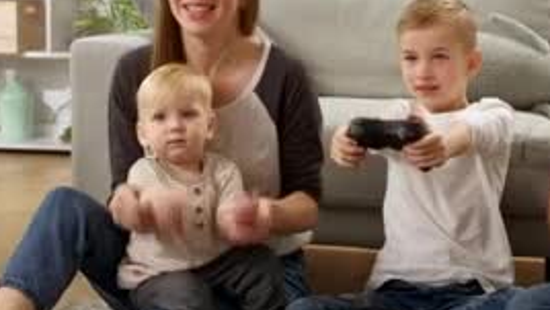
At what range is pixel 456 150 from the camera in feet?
9.50

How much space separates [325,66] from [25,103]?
2981 mm

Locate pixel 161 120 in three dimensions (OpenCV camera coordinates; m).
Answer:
(-0.20, -0.06, 2.82)

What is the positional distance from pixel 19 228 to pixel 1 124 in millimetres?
2108

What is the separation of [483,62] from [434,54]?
0.64 m

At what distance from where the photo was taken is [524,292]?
2.57m

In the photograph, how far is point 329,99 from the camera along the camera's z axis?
381cm

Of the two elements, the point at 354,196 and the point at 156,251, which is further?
the point at 354,196

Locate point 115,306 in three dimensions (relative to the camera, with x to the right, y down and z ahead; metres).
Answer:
(-0.28, 0.27, 2.93)

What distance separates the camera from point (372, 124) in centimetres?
288

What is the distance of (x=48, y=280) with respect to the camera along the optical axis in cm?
273

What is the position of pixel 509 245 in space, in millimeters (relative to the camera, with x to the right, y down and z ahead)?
(478, 184, 3289)

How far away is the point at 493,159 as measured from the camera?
9.84 feet

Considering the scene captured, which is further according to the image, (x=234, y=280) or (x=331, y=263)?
(x=331, y=263)

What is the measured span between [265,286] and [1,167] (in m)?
3.34

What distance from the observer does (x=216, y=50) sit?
298 cm

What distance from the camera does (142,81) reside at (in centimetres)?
298

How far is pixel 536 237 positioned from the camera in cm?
331

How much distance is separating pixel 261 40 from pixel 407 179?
380 millimetres

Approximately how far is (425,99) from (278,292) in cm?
46

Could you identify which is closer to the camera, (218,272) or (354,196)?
(218,272)
